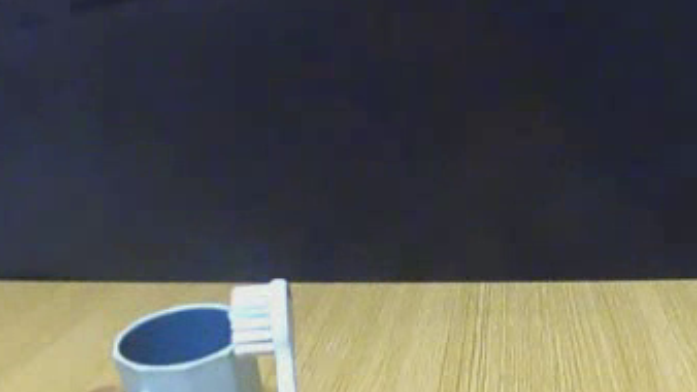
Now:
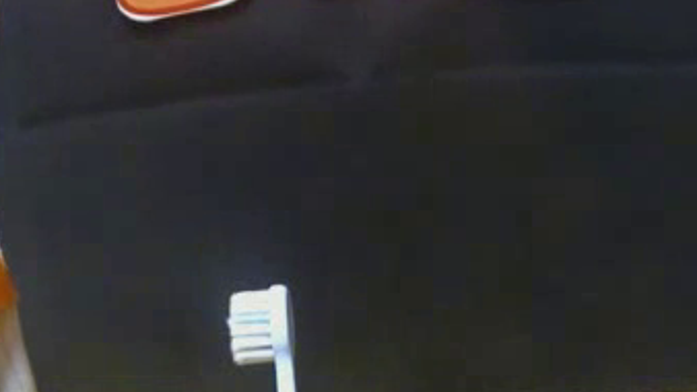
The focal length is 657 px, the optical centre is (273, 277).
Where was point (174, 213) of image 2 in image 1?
[232, 94]
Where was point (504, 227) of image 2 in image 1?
[560, 109]
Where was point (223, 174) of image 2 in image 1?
[282, 54]
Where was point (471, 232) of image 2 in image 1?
[528, 112]
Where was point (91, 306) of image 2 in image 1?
[150, 185]
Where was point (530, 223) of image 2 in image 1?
[586, 105]
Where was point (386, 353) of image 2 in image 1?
[443, 231]
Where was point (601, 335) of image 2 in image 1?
[652, 218]
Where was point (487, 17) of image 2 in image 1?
out of view
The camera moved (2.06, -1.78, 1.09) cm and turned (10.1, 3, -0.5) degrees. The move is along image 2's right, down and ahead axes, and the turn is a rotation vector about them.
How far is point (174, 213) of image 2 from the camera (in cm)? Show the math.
Match in image 1: (232, 94)
Lens distortion: too large to triangulate
Depth ≈ 53.5 cm
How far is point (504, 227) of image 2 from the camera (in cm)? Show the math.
Match in image 1: (560, 109)
Lens distortion: too large to triangulate
Depth ≈ 44.7 cm
